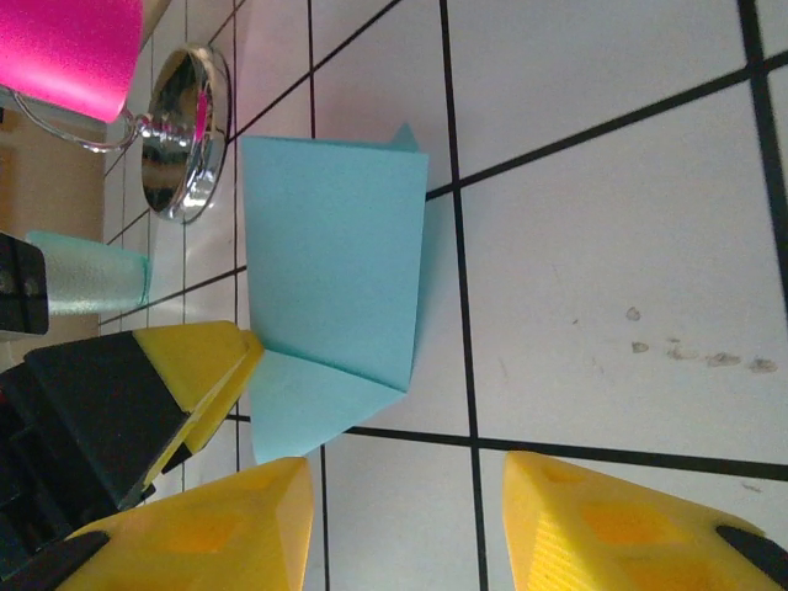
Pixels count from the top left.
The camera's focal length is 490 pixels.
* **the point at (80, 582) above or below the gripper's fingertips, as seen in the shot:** below
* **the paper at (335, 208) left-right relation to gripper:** left
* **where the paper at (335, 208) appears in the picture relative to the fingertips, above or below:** above
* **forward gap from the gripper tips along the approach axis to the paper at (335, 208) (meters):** 0.13
